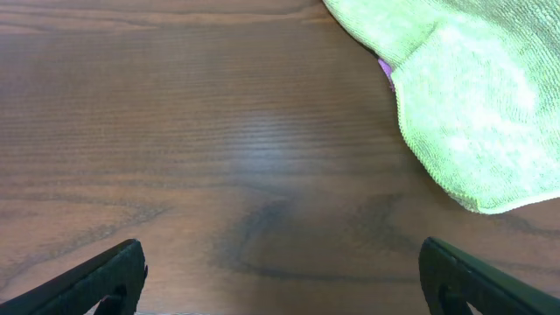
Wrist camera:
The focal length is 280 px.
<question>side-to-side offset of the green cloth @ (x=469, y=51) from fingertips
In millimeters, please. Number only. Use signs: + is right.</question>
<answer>143</answer>
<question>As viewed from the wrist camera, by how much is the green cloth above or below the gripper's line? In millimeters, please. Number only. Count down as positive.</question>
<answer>-55</answer>
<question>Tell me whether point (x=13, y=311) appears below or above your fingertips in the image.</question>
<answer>below</answer>
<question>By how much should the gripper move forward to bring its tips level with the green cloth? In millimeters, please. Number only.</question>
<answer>154</answer>
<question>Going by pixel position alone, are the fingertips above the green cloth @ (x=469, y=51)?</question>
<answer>no</answer>
